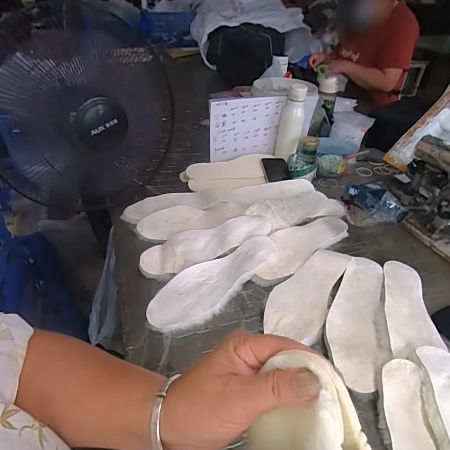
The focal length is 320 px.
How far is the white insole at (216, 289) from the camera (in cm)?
58.5
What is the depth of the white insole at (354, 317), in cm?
54.4
